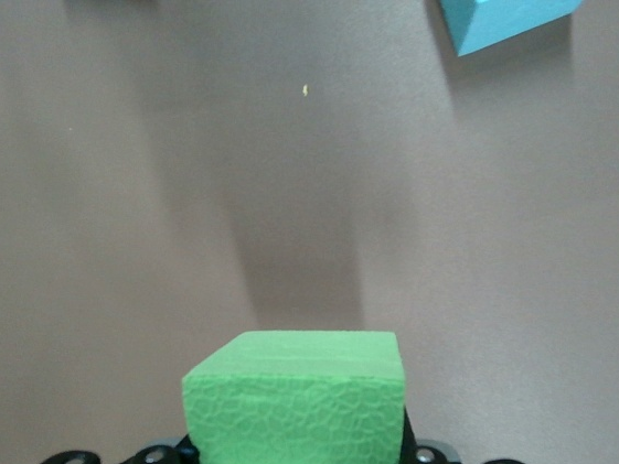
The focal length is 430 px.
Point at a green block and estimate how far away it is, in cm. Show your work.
Position in the image: (294, 412)
Edge pixels: (188, 429), (402, 429)
Size in pixels = 402 − 188 = 214 px
Actual size ≈ 6.0 cm
Distance = focal length × actual size ÷ size in pixels = 430 × 6.0 ÷ 214 = 12.1 cm
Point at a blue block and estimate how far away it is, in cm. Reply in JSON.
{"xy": [478, 22], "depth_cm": 19.1}
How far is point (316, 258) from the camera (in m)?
0.253
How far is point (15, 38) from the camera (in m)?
0.264
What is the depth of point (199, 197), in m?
0.259
